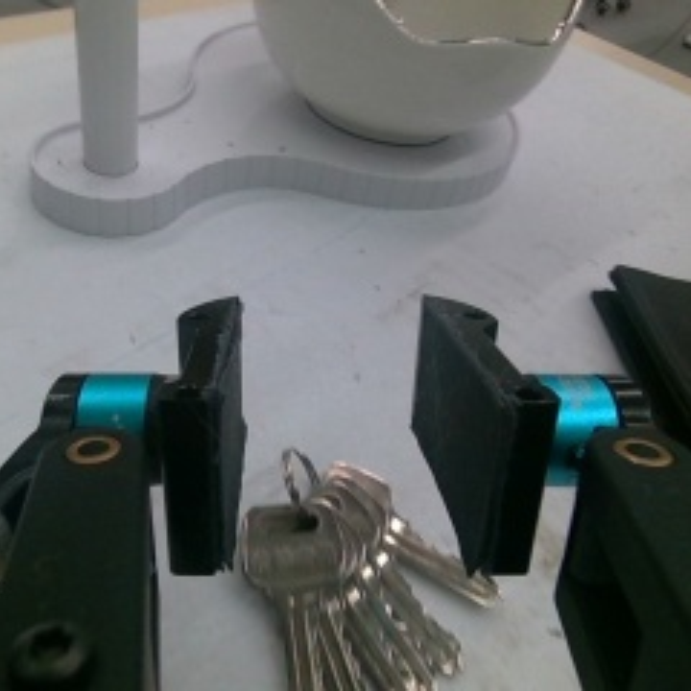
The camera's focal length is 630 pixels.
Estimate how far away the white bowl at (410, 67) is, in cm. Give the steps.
Actual size ≈ 10.7 cm
Edge pixels: (280, 71), (545, 71)
Size in the image = 545 - 280 = 265 px
Distance = focal length * actual size / size in the image = 630 * 10.7 / 265 = 25.4 cm
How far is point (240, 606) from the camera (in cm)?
14.4
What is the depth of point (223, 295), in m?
0.216
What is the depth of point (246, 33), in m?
0.344
